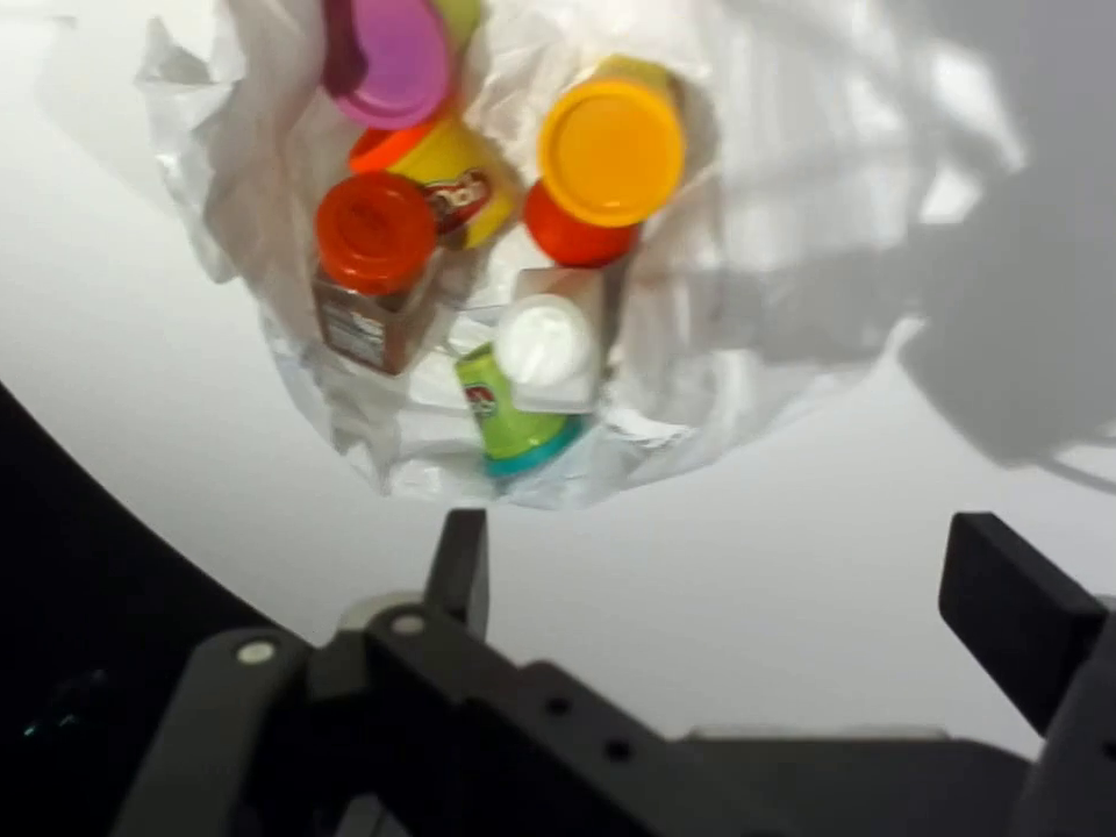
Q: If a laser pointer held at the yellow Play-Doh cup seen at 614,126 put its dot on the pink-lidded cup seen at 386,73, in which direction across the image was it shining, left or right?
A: left
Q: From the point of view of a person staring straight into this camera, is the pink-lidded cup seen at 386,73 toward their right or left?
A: right
